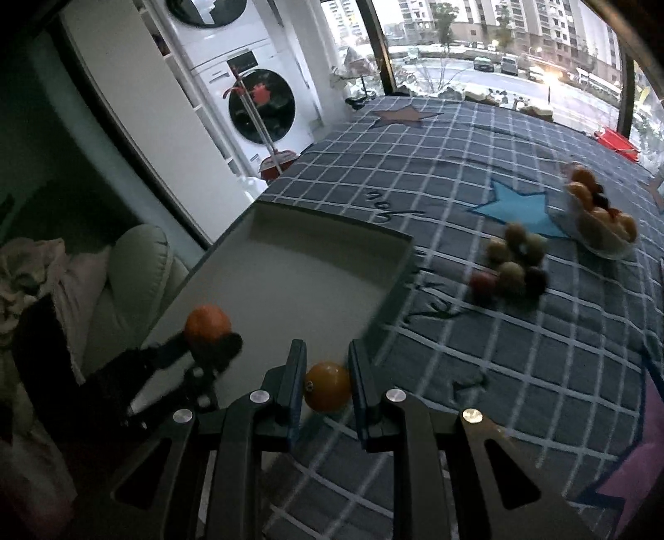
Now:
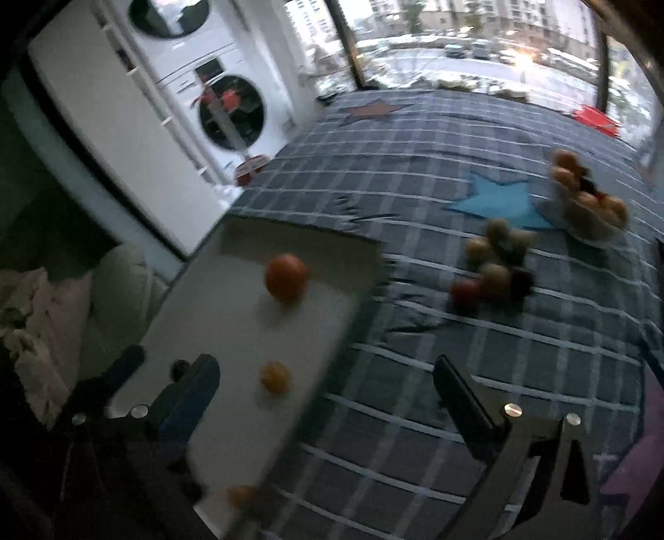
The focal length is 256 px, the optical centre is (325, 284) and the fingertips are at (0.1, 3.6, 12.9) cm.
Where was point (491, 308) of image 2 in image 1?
[506, 302]
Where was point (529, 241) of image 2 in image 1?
[543, 246]
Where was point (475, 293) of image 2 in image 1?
[492, 288]
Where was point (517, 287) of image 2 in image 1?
[531, 286]
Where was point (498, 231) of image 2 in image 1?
[515, 235]
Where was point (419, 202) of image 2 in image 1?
[444, 203]
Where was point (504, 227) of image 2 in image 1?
[521, 232]
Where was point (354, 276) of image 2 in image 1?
[385, 265]
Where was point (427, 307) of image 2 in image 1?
[447, 295]
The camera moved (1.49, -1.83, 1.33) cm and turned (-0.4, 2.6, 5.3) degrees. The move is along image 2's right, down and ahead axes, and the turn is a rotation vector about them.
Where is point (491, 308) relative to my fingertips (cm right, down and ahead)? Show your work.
In image 1: (506, 302)
Lens distortion: too large to triangulate
Depth by eye ≈ 16.9 cm
Right of the camera ≈ 13.0 cm
Down from the camera ≈ 1.9 cm
From the fingertips = (right, down, depth) − fingertips = (13.0, 1.9, 16.9) − (0.1, 3.6, 12.9) = (12.9, -1.7, 4.0) cm
Between the fingers? no
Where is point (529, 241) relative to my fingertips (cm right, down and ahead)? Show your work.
In image 1: (543, 246)
Lens distortion: too large to triangulate
Depth by eye ≈ 16.3 cm
Right of the camera ≈ 17.3 cm
Down from the camera ≈ -3.6 cm
From the fingertips = (right, down, depth) − fingertips = (17.3, -3.6, 16.3) − (0.1, 3.6, 12.9) = (17.2, -7.2, 3.4) cm
Between the fingers? no
